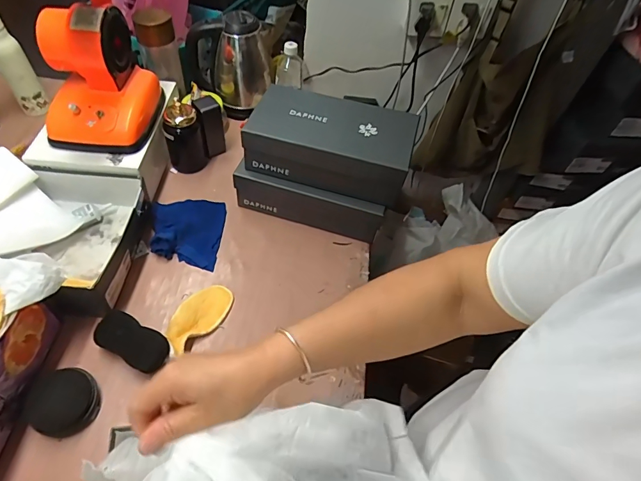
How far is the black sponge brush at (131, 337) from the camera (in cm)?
64.1
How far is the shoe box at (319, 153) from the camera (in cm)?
76.9
